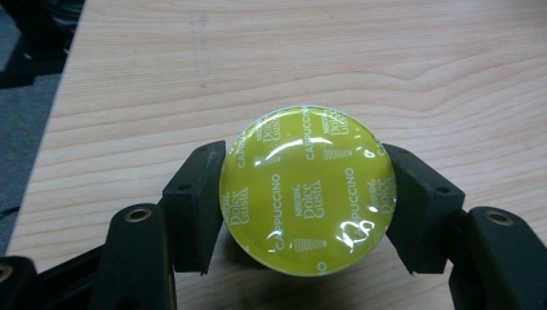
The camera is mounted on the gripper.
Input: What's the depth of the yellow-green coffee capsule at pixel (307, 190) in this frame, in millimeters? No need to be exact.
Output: 73 mm
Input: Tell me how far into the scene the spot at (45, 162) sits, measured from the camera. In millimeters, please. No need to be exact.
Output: 134 mm
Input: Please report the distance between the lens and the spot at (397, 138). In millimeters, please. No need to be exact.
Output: 141 mm
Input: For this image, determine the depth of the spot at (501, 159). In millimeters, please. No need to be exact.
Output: 134 mm
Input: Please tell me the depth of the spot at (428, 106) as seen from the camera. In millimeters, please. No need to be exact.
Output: 152 mm
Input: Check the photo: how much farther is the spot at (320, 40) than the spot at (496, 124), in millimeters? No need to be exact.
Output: 39 mm
